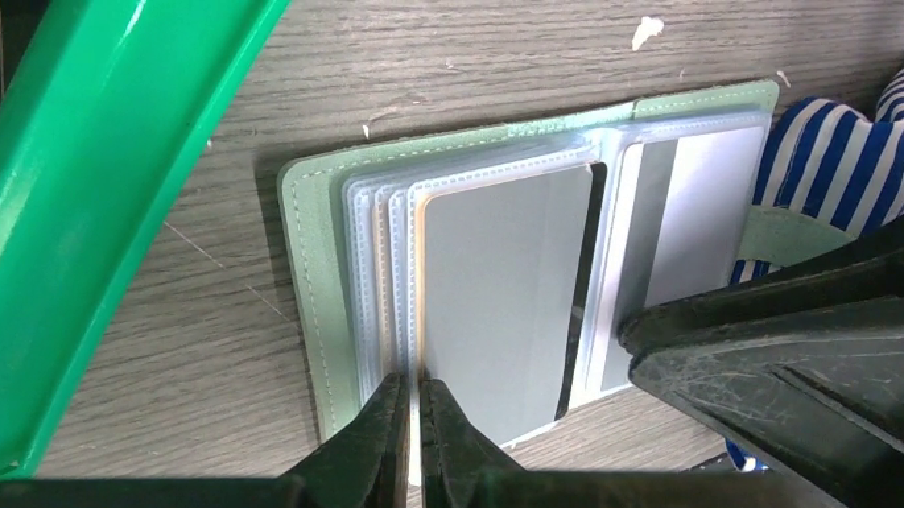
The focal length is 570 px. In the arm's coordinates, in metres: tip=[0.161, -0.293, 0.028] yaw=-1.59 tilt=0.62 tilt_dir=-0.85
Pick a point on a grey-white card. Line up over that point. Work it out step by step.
Grey-white card: at (500, 263)
Going straight down, the gripper lands at: (387, 362)
Gap right in the picture ≈ 0.025 m
Gap up in the picture ≈ 0.030 m
Picture right, in the arm's axes = (cos(yaw), sin(yaw)) = (cos(-1.59), sin(-1.59)) = (-0.019, -1.000)
Picture up, in the arm's axes = (-sin(yaw), cos(yaw)) = (1.000, -0.019)
Move = gap right × picture right + gap up × picture up = 0.025 × (-0.019, -1.000) + 0.030 × (1.000, -0.019) = (0.030, -0.026) m
Goal = tip + move = (0.161, -0.293) + (0.030, -0.026) = (0.191, -0.319) m
Length of the move = √(0.030² + (-0.026)²) = 0.040 m
Lined up already (within 0.02 m)? 0.040 ≥ 0.02, so no
